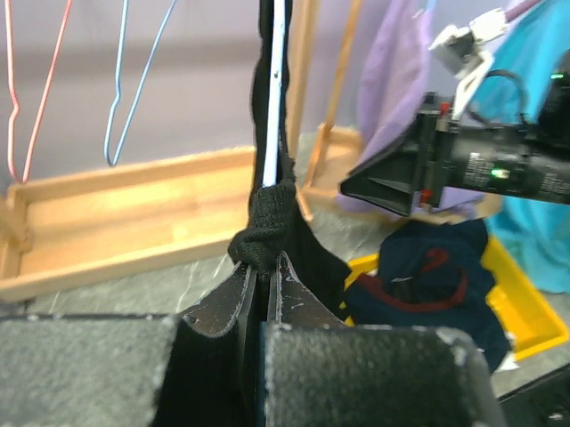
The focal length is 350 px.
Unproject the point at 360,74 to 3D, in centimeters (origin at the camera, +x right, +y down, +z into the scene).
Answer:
(18.6, -34.4, 84.4)

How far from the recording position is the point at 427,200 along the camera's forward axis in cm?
31.8

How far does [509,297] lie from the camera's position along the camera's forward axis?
0.677 meters

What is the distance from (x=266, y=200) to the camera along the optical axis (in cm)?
12.3

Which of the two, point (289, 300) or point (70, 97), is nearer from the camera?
point (289, 300)

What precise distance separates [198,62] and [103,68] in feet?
0.573

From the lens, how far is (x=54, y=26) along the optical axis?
56.6cm

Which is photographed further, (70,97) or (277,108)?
(70,97)

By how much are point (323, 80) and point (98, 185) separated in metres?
0.564

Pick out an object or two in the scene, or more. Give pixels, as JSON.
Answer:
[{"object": "hanger", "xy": [274, 107]}]

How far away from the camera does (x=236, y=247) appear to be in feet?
0.406

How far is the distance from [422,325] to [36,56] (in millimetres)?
782

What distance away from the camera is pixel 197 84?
0.729 meters

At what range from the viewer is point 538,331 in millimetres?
633

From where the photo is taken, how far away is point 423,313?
56.9 cm

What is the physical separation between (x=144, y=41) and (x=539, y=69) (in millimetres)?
719

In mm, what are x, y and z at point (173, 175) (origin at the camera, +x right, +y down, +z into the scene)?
(-250, -91, 789)

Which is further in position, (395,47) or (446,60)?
(395,47)
